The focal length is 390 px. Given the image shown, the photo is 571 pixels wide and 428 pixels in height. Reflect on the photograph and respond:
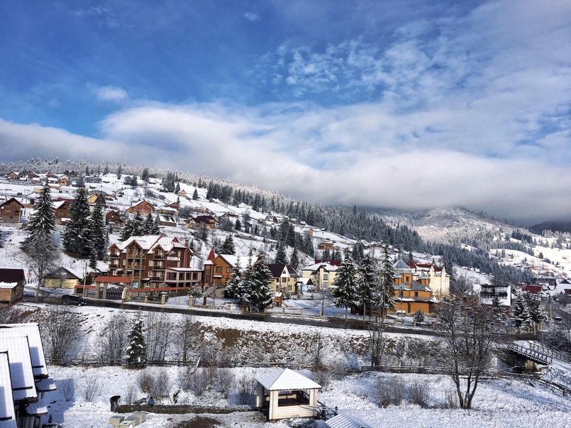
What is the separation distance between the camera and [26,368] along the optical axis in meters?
19.5

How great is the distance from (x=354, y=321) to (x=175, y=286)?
1399 inches

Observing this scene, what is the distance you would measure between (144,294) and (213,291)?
1176cm

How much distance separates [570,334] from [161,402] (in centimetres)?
5795

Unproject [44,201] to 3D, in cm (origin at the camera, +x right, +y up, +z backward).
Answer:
(-4644, 247, -7562)

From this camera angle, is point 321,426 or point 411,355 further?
point 411,355

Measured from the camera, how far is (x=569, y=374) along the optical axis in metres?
40.4

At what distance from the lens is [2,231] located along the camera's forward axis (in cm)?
7969

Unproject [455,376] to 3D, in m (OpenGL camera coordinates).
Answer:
(13.69, -13.14, -31.66)

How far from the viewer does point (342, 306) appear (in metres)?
60.6

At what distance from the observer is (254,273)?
55.3 meters

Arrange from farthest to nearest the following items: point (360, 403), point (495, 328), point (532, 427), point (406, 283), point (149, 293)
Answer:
point (406, 283) → point (149, 293) → point (495, 328) → point (360, 403) → point (532, 427)

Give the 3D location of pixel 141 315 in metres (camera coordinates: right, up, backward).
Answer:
(-16.72, -11.75, -45.56)

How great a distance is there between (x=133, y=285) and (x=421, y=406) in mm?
56229

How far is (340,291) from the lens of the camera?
58.2 m

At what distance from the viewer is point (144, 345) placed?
36125 mm

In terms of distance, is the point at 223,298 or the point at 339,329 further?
the point at 223,298

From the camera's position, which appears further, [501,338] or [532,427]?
[501,338]

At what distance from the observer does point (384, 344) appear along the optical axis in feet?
145

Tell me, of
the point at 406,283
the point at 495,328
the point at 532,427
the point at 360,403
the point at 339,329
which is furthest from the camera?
the point at 406,283

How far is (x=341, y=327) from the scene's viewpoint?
4788 centimetres

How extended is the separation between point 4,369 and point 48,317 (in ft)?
101

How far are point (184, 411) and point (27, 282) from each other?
1935 inches
